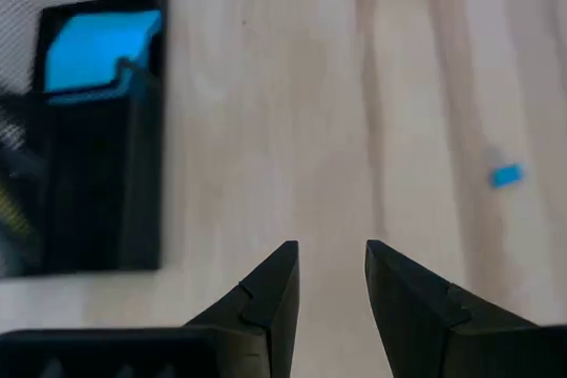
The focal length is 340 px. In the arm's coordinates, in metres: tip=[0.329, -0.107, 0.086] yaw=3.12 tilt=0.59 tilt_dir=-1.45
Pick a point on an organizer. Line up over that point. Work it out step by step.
Organizer: at (64, 158)
Going straight down, the gripper lands at: (331, 262)
Error right in the picture ≈ -0.177 m
Error up in the picture ≈ 0.070 m
Picture right, in the arm's axes = (cos(yaw), sin(yaw)) = (cos(3.12), sin(3.12)) = (-1.000, 0.022)
Picture up, in the arm's axes = (-sin(yaw), cos(yaw)) = (-0.022, -1.000)
Move = error right × picture right + error up × picture up = -0.177 × (-1.000, 0.022) + 0.070 × (-0.022, -1.000) = (0.175, -0.074) m
Target = tip + move = (0.329, -0.107) + (0.175, -0.074) = (0.504, -0.181) m
Length of the move = √(0.175² + (-0.074)²) = 0.190 m
Lined up before the move (within 0.02 m)? 0.190 ≥ 0.02, so no
